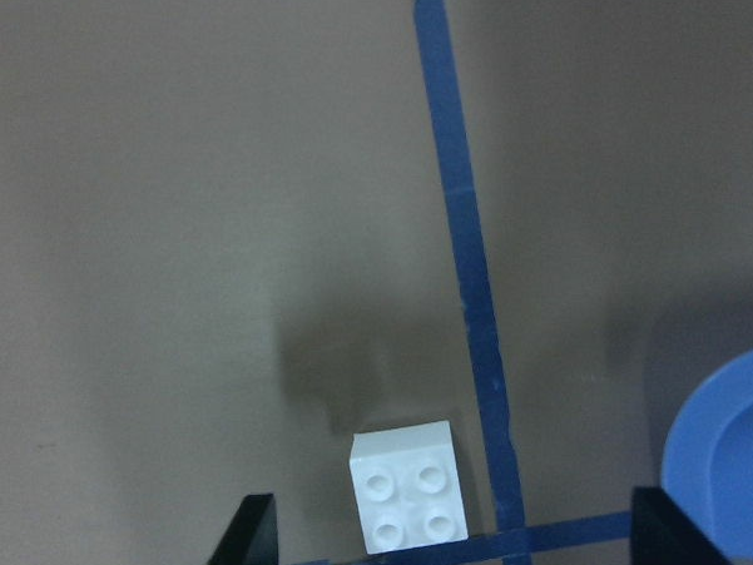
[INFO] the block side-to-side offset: 10 millimetres left
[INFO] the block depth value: 177 millimetres
